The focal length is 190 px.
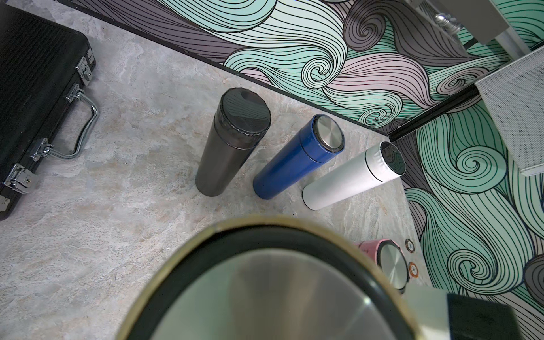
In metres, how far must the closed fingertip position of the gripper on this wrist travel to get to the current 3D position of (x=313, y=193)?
0.383

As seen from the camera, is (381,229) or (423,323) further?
(381,229)

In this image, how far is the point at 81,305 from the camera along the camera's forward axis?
0.263 metres

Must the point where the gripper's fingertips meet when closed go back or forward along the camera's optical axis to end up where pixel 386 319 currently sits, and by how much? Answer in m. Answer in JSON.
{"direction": "back", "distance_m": 0.023}

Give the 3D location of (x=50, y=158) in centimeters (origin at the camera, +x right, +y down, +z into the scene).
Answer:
(-34.8, -2.3, 30.3)

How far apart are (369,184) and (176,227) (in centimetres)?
36.2

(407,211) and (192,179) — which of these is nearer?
(192,179)

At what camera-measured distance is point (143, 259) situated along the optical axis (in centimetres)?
31.0

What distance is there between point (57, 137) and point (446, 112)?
1.071m

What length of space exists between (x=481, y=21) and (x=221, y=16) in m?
0.511

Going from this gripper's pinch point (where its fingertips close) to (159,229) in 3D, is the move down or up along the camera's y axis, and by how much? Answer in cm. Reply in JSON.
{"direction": "down", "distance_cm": 4.1}

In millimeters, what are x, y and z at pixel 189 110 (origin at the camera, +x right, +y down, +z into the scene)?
(-182, -136, 443)

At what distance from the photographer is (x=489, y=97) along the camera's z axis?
537 millimetres

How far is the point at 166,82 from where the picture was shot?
17.42 inches

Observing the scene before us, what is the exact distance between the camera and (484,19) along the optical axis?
0.327m

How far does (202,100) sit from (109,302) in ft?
1.312

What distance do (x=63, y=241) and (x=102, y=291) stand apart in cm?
8.8

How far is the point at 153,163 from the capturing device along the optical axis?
1.207ft

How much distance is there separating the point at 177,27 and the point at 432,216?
97.5 cm

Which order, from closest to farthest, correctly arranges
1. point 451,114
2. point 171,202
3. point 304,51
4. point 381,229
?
1. point 171,202
2. point 304,51
3. point 381,229
4. point 451,114

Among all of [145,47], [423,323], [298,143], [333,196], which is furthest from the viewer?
[145,47]

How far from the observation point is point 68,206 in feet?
0.960

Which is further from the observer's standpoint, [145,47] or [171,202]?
[145,47]

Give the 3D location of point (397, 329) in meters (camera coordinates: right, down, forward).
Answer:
(0.045, 0.051, 0.066)

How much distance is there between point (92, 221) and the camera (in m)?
0.299

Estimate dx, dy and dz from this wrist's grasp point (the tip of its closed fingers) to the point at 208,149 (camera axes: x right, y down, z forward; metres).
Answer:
(-0.084, -0.082, 0.173)

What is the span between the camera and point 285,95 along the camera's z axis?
60.6 centimetres
